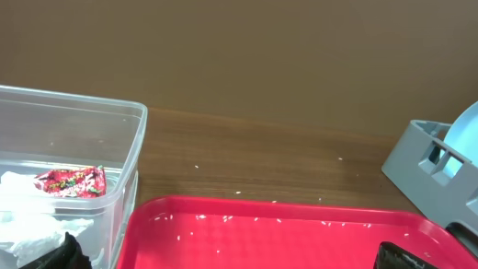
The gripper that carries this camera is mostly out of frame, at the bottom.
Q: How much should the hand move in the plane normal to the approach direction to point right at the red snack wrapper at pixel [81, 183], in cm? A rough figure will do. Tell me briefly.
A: Shift 17cm to the left and 11cm down.
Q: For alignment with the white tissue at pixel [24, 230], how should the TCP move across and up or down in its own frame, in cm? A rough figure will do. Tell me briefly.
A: You'd move 16cm to the left and 8cm down.
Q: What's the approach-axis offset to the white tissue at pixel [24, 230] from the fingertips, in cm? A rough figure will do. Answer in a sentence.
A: Along the tool axis, the white tissue at pixel [24, 230] sits beyond the tool tip by 11cm.
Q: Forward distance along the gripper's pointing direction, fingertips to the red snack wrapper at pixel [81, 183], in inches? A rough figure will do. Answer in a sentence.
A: Along the tool axis, the red snack wrapper at pixel [81, 183] sits beyond the tool tip by 8in.
